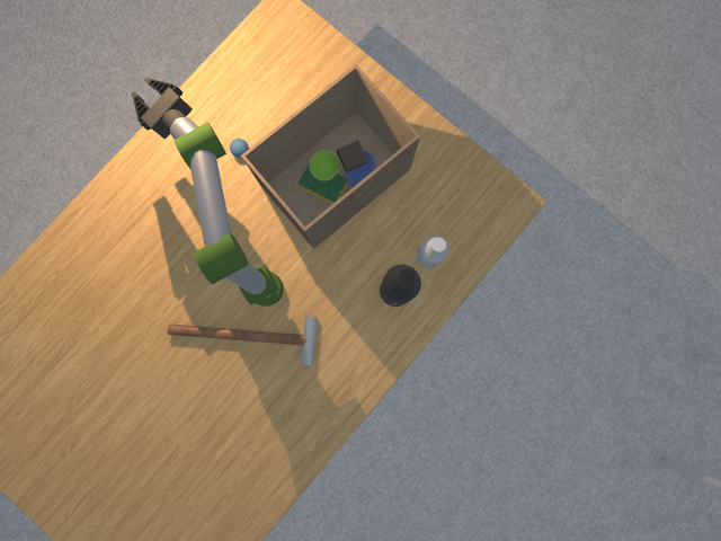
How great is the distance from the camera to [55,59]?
201.4cm

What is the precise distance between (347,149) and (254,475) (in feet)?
2.467

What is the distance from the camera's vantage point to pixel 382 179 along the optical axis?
1160 mm

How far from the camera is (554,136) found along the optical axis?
198.7 cm

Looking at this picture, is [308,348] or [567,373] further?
[567,373]

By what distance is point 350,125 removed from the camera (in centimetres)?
129.8

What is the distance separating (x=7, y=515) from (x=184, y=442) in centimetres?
110.1

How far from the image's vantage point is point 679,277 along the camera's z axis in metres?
1.927

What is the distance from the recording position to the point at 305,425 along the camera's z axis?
1.218 meters

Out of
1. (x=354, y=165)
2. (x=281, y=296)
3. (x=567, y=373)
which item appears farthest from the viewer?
(x=567, y=373)

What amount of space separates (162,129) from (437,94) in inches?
49.83

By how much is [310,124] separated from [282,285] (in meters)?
0.366

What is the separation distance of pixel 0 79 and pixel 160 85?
4.643ft

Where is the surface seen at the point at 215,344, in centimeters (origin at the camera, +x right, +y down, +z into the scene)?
(-33.5, 17.1, 123.8)

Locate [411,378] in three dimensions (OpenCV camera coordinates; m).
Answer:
(0.180, 0.378, 1.881)

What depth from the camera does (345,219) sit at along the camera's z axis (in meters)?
1.233

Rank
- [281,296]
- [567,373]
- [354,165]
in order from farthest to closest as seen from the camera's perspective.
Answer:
[567,373] > [281,296] > [354,165]

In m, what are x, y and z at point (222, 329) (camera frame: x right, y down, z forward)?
(-0.315, 0.135, 1.221)

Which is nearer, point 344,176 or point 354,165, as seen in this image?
point 354,165

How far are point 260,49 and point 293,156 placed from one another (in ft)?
0.993

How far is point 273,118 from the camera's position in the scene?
130.2 cm

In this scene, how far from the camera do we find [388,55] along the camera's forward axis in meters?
2.021

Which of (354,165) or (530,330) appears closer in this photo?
(354,165)
